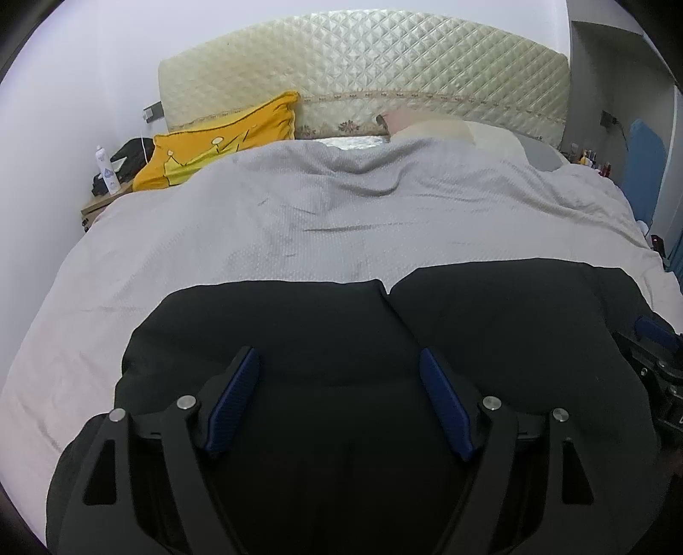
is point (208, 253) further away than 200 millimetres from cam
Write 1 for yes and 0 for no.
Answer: 1
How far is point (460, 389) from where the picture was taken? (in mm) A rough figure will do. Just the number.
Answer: 81
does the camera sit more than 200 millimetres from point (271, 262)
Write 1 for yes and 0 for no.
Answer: 1
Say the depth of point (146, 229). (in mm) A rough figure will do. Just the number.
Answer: 416
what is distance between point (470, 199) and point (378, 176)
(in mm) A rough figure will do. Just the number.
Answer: 178
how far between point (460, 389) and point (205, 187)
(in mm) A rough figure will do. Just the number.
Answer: 495
